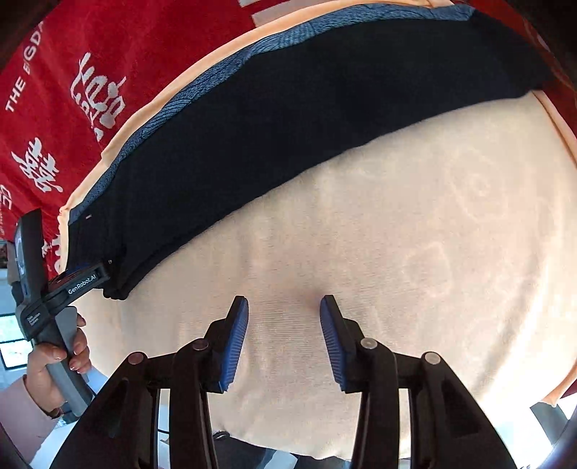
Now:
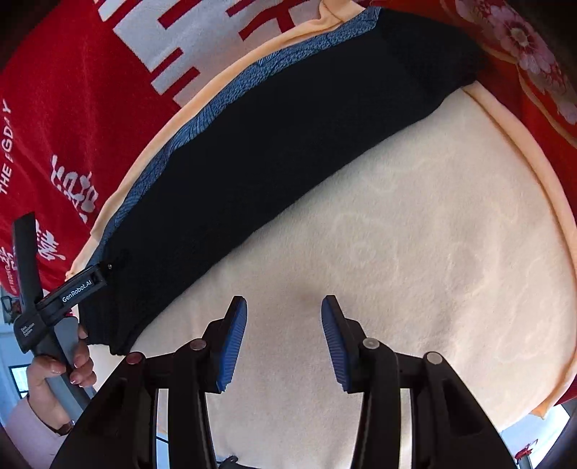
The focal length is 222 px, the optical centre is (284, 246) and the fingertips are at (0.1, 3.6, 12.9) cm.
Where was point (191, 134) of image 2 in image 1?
[281, 43]
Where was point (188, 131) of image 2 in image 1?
[277, 40]
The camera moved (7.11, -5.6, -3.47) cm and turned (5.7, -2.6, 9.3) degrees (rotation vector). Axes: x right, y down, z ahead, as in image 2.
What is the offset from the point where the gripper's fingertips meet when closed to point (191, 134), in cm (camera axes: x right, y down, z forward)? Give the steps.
Same point in image 1: (281, 43)
Lens distortion: too large to triangulate
Depth by eye ≈ 18.8 cm
Right of the camera ≈ -9.4 cm
Down from the camera ≈ -11.2 cm
Offset = (right, down, depth) - fingertips = (-9.4, -11.2, 18.8) - (0.1, 3.6, 12.9) = (-9.5, -14.8, 5.9) cm
Would closing now pinch that exact spot? no
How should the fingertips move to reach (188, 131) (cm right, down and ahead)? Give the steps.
Same point in image 1: (277, 40)
Lens distortion: too large to triangulate
Depth by eye ≈ 18.9 cm
Right of the camera ≈ -9.8 cm
Down from the camera ≈ -11.8 cm
Offset = (right, down, depth) - fingertips = (-9.8, -11.8, 18.9) - (0.1, 3.6, 12.9) = (-9.9, -15.4, 6.0) cm
Would closing now pinch that exact spot? no
